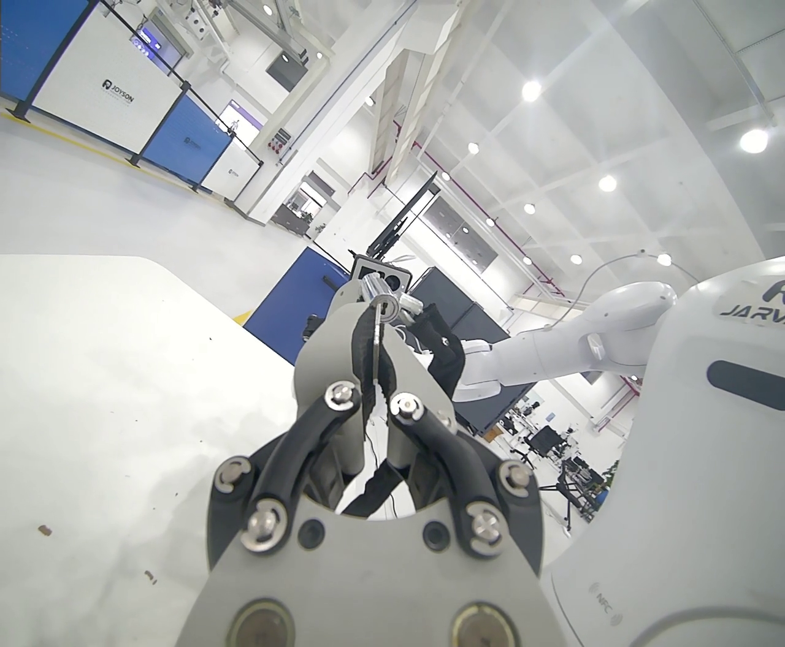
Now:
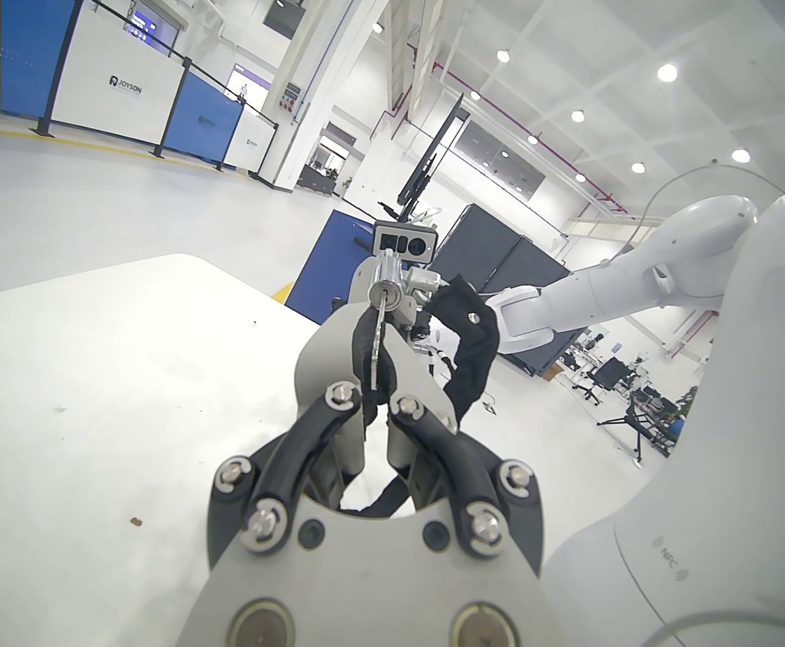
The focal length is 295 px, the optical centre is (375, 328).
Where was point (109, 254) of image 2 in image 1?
[56, 249]
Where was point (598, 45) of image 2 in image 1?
[552, 153]
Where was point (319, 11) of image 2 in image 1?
[320, 74]
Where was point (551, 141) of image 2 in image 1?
[505, 226]
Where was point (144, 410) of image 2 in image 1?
[73, 409]
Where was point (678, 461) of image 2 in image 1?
[612, 511]
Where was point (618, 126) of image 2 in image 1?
[562, 222]
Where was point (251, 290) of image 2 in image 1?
[211, 307]
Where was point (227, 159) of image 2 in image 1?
[205, 182]
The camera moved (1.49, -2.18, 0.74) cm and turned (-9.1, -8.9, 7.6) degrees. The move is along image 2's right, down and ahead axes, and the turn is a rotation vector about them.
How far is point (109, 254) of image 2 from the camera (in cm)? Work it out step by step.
In image 1: (56, 249)
Lens distortion: too large to triangulate
Depth by eye ~ 149.5 cm
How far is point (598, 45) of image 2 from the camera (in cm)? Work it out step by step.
In image 1: (552, 153)
Lens distortion: too large to triangulate
Depth by eye ~ 409.8 cm
